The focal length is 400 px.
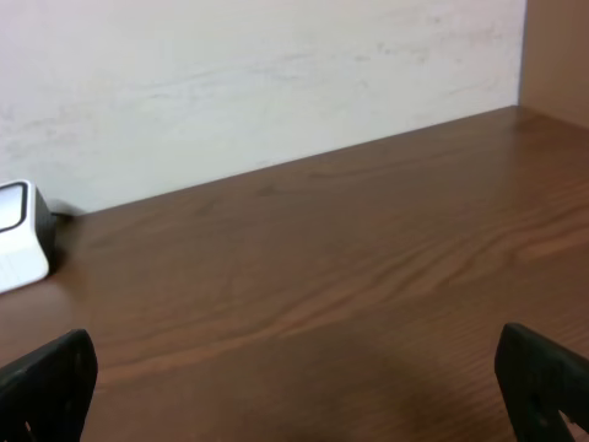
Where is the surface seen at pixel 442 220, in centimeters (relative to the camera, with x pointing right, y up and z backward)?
(16.2, 0.1, -43.7)

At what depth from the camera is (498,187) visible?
47.7cm

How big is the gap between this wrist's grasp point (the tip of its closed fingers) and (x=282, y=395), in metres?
0.207

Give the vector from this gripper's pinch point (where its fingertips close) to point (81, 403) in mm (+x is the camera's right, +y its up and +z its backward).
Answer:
(-46, -6, 8)

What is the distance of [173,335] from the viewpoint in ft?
1.148

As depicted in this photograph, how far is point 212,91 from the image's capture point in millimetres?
555

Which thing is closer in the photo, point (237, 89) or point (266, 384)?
point (266, 384)

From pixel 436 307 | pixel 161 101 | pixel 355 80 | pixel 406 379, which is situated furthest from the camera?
pixel 355 80

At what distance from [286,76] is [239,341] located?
0.393m

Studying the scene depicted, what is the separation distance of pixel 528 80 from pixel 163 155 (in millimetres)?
601

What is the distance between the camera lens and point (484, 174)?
50.9 centimetres

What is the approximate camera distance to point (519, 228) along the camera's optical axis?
403 millimetres

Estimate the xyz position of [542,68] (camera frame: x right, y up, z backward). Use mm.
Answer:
(391, 240, -625)

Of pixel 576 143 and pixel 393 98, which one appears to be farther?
pixel 393 98

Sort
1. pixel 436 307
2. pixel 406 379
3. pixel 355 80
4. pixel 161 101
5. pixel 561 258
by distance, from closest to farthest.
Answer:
pixel 406 379 < pixel 436 307 < pixel 561 258 < pixel 161 101 < pixel 355 80

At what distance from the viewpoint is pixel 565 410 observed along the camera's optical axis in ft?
0.243

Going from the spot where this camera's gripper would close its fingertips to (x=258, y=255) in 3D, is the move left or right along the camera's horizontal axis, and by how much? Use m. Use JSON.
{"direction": "left", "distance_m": 0.038}

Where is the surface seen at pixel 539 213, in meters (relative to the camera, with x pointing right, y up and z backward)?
(0.258, 0.008, -0.421)

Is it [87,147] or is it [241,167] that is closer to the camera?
[87,147]

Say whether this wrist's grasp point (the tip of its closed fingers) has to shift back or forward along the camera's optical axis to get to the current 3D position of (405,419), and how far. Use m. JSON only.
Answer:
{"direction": "forward", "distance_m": 0.159}

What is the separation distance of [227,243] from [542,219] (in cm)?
33.9

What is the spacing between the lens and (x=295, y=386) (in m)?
0.287

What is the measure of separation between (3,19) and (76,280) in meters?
0.316

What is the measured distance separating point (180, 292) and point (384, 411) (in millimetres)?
228

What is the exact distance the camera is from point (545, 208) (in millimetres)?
426

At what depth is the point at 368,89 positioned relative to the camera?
24.24 inches

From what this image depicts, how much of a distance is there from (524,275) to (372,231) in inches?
5.97
